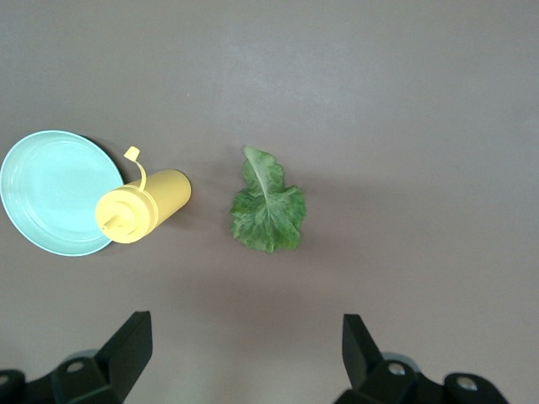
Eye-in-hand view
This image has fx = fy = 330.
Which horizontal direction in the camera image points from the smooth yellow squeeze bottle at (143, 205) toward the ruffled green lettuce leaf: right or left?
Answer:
Right
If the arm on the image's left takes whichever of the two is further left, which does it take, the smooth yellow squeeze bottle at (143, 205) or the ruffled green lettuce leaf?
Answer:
The smooth yellow squeeze bottle
